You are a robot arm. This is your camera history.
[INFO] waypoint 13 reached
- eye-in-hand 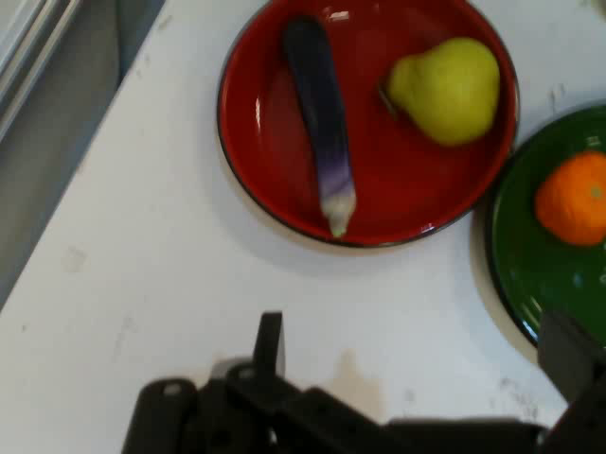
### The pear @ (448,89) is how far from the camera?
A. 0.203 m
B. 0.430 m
B. 0.430 m

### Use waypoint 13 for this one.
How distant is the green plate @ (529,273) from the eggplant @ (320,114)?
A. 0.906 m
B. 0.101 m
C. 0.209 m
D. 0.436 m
C. 0.209 m

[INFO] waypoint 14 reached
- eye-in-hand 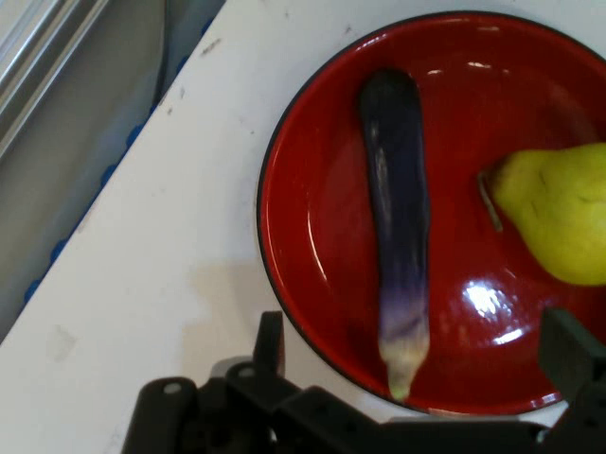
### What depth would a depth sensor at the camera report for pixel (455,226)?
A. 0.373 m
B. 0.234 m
A. 0.373 m

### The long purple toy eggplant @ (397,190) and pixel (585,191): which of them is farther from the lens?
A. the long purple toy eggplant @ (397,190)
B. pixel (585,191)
A. the long purple toy eggplant @ (397,190)

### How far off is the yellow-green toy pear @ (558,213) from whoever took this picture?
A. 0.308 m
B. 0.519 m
A. 0.308 m

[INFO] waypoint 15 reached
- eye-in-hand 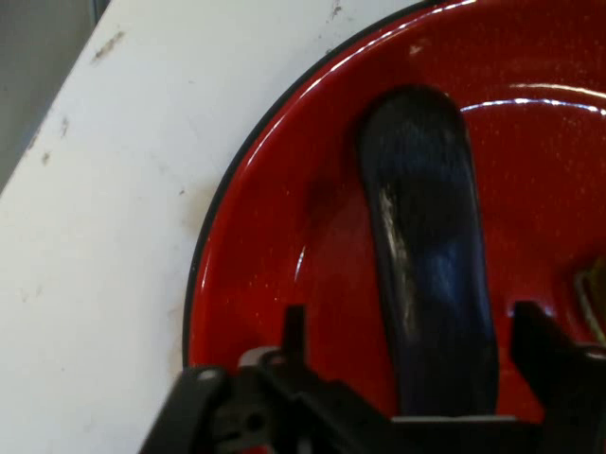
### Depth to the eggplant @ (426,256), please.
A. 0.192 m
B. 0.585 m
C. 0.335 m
A. 0.192 m

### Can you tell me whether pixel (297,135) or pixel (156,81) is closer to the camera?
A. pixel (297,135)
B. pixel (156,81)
A. pixel (297,135)

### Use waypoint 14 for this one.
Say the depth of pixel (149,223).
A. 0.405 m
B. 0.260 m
A. 0.405 m

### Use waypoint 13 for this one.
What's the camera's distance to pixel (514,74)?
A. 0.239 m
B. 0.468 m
B. 0.468 m

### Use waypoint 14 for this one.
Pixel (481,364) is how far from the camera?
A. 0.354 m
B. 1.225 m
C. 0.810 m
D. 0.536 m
A. 0.354 m

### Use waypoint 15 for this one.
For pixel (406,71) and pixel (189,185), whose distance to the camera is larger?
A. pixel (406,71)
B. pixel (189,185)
B. pixel (189,185)

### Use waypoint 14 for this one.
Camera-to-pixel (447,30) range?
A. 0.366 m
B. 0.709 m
A. 0.366 m

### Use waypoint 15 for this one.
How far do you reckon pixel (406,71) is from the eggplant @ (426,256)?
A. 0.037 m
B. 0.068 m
B. 0.068 m

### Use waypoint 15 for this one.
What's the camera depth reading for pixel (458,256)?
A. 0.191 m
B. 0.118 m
A. 0.191 m

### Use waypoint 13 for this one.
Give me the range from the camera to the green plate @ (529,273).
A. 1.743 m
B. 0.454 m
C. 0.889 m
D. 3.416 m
B. 0.454 m

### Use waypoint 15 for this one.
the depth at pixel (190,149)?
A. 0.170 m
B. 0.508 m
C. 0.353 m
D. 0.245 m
D. 0.245 m

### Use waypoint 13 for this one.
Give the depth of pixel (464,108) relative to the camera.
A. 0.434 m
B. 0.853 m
A. 0.434 m

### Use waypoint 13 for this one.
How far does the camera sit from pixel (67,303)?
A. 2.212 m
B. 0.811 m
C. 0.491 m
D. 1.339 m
C. 0.491 m

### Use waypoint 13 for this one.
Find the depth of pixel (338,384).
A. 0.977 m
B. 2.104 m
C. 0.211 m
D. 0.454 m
D. 0.454 m

